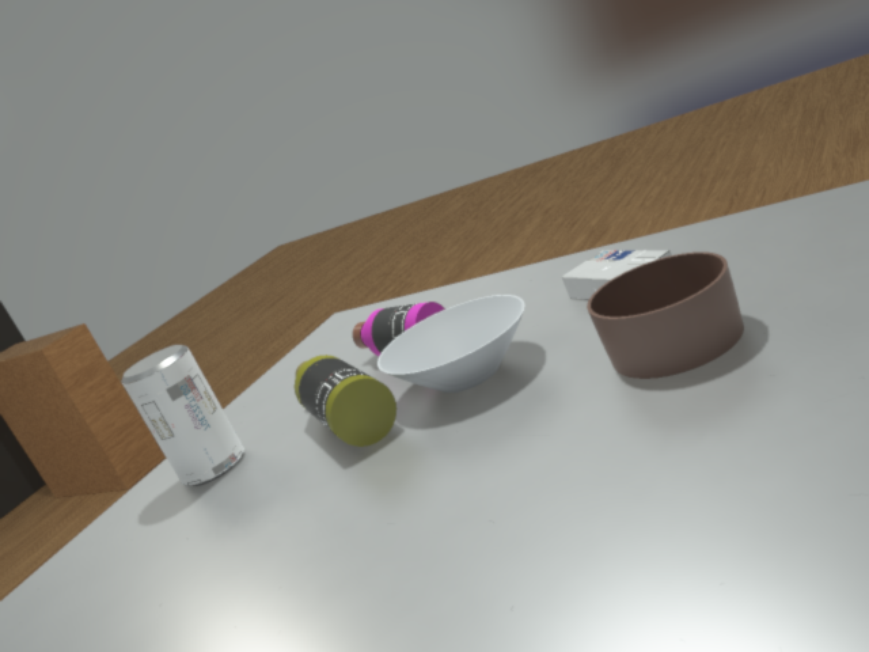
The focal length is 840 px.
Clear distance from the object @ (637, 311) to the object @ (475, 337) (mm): 70
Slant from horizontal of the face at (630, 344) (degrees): 87
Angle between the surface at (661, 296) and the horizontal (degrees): 87
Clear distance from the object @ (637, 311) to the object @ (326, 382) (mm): 180
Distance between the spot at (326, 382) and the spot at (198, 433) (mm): 140
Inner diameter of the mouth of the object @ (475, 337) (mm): 138
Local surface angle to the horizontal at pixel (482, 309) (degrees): 50
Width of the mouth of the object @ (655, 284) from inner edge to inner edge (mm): 102
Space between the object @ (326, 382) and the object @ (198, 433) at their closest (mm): 69
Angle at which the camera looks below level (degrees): 17
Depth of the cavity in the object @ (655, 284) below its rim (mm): 46
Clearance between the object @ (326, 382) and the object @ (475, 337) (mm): 9
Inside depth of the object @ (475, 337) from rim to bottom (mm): 42
